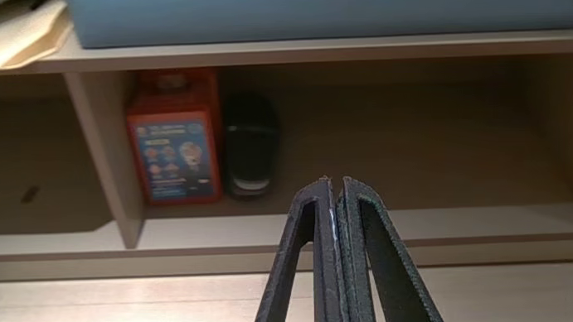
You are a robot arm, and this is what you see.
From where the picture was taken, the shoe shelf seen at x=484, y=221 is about 92.7 cm away.
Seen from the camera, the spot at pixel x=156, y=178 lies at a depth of 94.6 cm.
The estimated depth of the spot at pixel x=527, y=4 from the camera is 68.8 cm.
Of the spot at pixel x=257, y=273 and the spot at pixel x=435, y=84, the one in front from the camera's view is the spot at pixel x=257, y=273.
